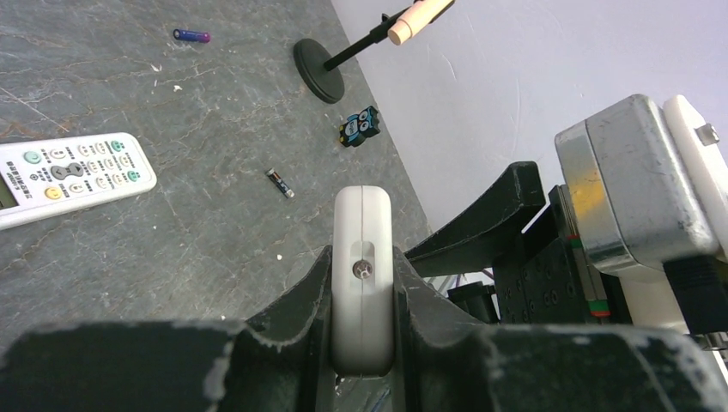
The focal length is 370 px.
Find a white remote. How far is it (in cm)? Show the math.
Location: (69, 173)
Endpoints: (61, 139), (79, 208)
Size in the image = sqrt((79 - 61)^2 + (208 - 139)^2) = 71 px
Physical size: about 5.0 cm
Depth = focal length * physical size / size in the image = 370 * 5.0 / 71 = 26.1 cm
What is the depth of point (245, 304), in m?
0.350
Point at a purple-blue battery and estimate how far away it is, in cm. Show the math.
Location: (183, 34)
Endpoints: (172, 34), (210, 38)
Size in the image = sqrt((210 - 172)^2 + (38 - 34)^2) = 38 px
Physical size: about 4.2 cm
Depth = focal length * physical size / size in the image = 370 * 4.2 / 38 = 40.9 cm
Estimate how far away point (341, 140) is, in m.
0.616
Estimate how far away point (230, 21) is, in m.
0.485
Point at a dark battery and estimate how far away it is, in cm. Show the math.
Location: (271, 173)
Endpoints: (268, 171), (292, 196)
Size in the image = sqrt((292 - 268)^2 + (196 - 171)^2) = 35 px
Physical size: about 4.2 cm
Depth = focal length * physical size / size in the image = 370 * 4.2 / 35 = 44.4 cm
